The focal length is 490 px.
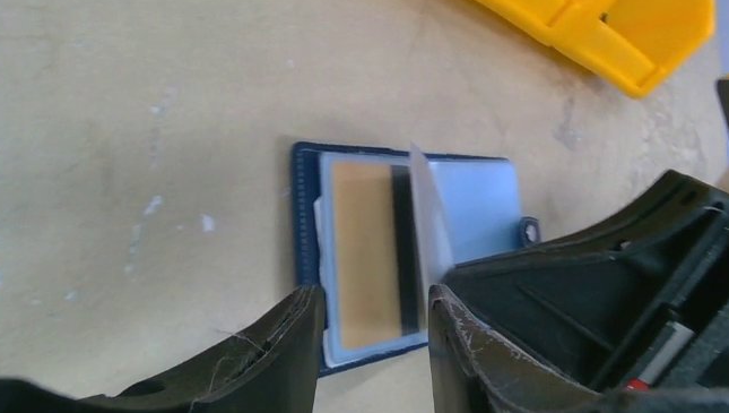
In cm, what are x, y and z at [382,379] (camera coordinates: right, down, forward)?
(1.0, 9.0, 25.2)

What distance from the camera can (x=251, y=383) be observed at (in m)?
0.08

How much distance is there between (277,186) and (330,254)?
0.127ft

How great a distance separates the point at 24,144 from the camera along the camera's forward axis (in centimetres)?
16.8

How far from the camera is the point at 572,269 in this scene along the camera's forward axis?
203 mm

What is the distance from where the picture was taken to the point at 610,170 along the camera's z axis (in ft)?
1.29

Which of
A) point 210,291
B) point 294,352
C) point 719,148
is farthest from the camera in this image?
point 719,148

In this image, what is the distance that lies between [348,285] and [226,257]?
2.26 inches

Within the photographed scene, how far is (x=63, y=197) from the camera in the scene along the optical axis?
0.571ft

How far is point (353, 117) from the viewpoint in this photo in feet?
0.80

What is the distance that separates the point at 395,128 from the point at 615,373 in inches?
6.16

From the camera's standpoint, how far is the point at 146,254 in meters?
0.19

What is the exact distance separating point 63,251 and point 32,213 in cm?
1.6

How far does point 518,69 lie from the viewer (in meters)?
0.32

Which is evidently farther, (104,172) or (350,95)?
(350,95)

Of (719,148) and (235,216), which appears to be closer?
(235,216)

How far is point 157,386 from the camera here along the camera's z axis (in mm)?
74

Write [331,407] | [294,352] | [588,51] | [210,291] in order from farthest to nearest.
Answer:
[588,51] > [331,407] > [210,291] > [294,352]

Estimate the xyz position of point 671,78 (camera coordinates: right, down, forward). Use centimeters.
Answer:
(31.0, -12.9, 46.7)

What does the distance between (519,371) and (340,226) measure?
156mm

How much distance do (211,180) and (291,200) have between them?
0.04 m

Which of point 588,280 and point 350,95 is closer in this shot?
point 588,280

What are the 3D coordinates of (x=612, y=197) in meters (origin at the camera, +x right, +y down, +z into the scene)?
(0.209, -0.008, 0.394)
